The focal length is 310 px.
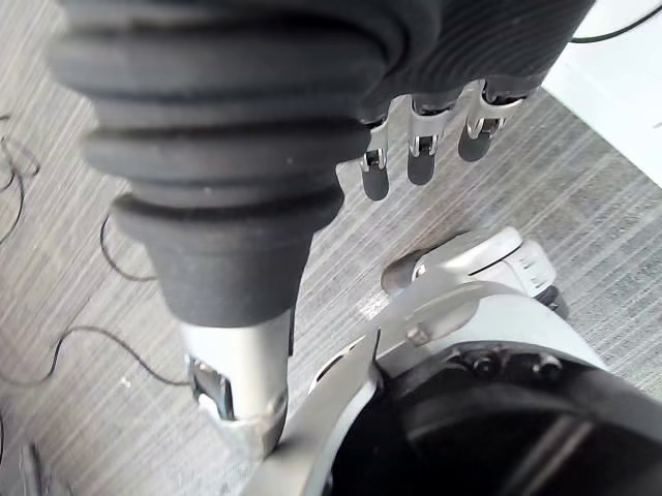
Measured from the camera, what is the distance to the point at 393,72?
0.076 m

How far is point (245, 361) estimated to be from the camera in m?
0.060

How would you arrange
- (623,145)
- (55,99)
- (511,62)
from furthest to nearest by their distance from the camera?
(55,99) > (623,145) > (511,62)

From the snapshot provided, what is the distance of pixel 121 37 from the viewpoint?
0.041 m

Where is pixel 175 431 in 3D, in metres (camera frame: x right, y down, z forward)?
(-0.373, 0.431, 0.790)

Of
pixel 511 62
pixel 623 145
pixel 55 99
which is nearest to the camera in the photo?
pixel 511 62

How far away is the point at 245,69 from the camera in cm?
4.6

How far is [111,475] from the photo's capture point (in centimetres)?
83.2

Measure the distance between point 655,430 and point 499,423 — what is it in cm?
3.2

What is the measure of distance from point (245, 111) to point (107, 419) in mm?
1050

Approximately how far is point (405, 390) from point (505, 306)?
5.1cm

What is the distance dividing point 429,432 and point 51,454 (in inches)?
48.04

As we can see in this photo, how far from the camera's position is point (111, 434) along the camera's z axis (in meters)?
0.823

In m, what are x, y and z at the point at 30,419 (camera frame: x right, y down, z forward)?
(-0.823, 0.445, 0.863)

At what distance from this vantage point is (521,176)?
57.2 centimetres

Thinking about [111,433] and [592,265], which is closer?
[592,265]

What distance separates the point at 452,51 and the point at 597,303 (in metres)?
0.702

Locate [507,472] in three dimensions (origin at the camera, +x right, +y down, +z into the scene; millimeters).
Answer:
(41, 47, 69)

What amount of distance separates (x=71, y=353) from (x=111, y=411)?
0.185m

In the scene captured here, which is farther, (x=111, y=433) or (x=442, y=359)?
(x=111, y=433)

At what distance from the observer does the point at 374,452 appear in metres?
0.073

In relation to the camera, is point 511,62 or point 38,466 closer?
point 511,62

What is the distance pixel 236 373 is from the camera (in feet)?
0.198
